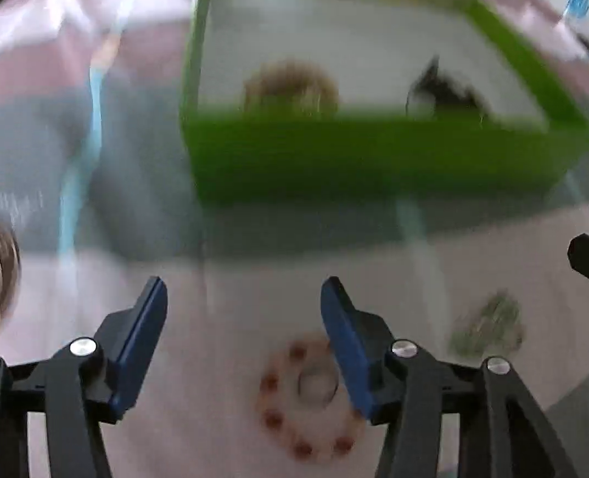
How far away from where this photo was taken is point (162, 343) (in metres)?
0.148

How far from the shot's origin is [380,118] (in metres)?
0.131

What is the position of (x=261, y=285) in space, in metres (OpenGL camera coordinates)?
(-0.016, -0.023, -0.169)

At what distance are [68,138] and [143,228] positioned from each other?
0.102 meters

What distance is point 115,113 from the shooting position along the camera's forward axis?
205 mm

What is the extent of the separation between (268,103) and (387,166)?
83 millimetres

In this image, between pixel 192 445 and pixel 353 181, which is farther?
pixel 353 181

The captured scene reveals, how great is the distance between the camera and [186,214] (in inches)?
7.04

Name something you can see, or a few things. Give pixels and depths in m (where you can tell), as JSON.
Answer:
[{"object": "green tray", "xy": [380, 156], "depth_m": 0.155}, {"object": "red-beaded bracelet", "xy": [311, 403]}]

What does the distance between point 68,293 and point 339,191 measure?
0.518 ft

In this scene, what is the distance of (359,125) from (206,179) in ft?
0.251

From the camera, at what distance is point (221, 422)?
136 mm

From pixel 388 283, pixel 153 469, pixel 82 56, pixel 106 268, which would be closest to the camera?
pixel 153 469

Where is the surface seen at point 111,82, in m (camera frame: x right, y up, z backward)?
(-0.144, 0.124, -0.219)

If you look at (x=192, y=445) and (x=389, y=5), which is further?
(x=389, y=5)

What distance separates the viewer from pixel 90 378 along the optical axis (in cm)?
6.5

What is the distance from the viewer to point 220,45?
247mm

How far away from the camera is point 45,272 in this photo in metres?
0.152
